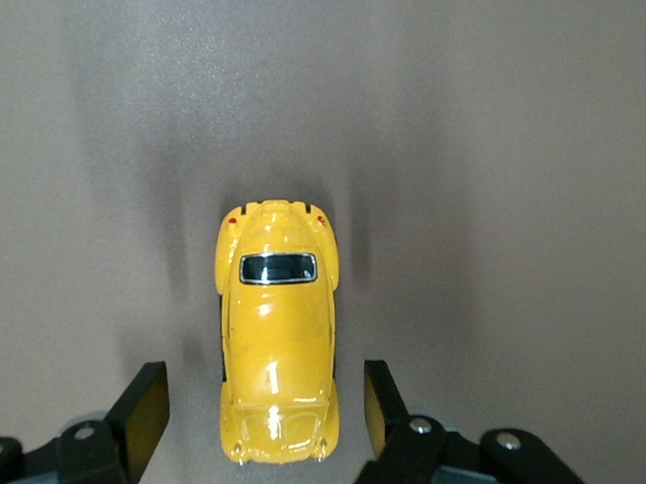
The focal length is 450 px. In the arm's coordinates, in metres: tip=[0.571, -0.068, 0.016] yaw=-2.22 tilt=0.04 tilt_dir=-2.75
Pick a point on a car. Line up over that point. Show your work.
Car: at (276, 332)
Where the gripper would land: (266, 375)
Offset right in the image ≈ 0.004 m
Offset up in the image ≈ 0.018 m
Image right, in the arm's axes = (cos(yaw), sin(yaw)) = (cos(-2.22), sin(-2.22)) = (-0.605, -0.797)
Image up, in the arm's axes = (-sin(yaw), cos(yaw)) = (0.797, -0.605)
Move = offset right × image right + offset up × image up = 0.004 × (-0.605, -0.797) + 0.018 × (0.797, -0.605) = (0.012, -0.014) m
Goal = tip + move = (0.571, -0.068) + (0.012, -0.014) = (0.583, -0.082) m
Length of the move = √(0.012² + (-0.014)²) = 0.018 m
Lined up already (within 0.02 m)? 0.018 < 0.02, so yes
